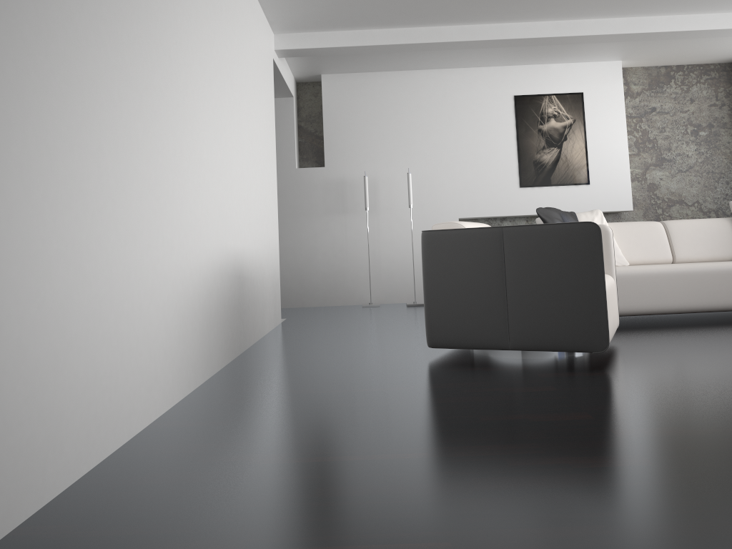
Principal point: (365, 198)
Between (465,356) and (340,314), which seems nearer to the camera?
(465,356)

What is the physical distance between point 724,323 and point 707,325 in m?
0.16

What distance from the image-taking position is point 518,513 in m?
1.33

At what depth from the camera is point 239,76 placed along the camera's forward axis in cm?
398

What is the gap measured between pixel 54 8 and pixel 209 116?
61.0 inches

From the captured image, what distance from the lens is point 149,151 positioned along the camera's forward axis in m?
2.29

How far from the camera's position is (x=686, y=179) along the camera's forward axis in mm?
6987

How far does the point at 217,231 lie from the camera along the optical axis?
324 cm

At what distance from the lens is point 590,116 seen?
22.2 ft

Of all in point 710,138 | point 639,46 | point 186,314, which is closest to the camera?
point 186,314

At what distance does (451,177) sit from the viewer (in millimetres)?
6743

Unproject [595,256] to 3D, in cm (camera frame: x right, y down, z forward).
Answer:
(107, 27, 294)

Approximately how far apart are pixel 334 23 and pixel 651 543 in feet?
15.6

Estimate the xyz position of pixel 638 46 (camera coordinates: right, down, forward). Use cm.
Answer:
(274, -154, 633)

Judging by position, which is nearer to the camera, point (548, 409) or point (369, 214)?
point (548, 409)

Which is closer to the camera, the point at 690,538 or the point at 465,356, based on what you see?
the point at 690,538

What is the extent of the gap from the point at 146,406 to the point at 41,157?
102 cm

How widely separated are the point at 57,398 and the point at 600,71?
21.2 ft

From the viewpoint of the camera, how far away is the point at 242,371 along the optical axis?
3108 millimetres

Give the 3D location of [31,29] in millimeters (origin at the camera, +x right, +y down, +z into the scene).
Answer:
(-808, -409, 1522)

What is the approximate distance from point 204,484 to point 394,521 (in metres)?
0.54

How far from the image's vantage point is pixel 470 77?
683 centimetres

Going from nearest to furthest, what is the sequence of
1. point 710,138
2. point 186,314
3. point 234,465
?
point 234,465, point 186,314, point 710,138
